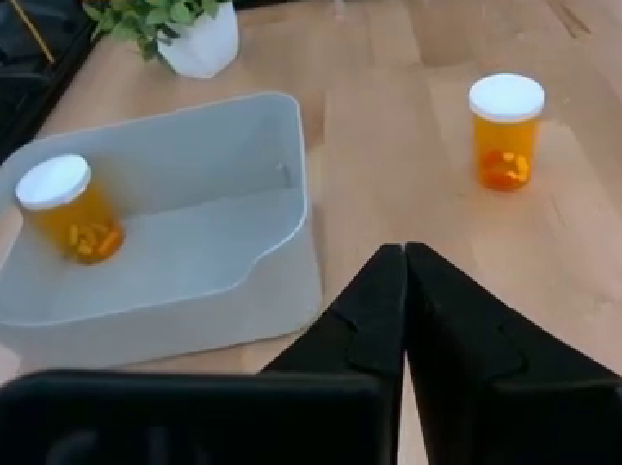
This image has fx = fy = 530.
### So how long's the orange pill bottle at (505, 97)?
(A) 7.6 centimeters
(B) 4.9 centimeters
A

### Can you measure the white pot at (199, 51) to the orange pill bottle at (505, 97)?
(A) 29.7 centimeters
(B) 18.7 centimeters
A

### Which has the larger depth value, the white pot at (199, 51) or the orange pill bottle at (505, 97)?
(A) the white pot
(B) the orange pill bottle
A

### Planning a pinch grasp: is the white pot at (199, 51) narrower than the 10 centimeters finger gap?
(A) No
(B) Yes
B

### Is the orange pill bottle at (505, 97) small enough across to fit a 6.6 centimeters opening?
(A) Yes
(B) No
A

